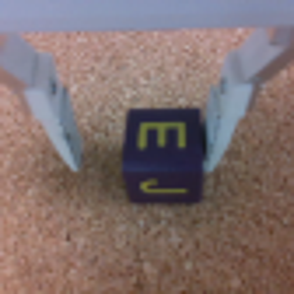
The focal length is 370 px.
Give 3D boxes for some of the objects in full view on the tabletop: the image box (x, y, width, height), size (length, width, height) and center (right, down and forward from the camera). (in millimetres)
- purple letter cube: [122, 108, 81, 95], [40, 37, 32], [9, 5, 182] mm

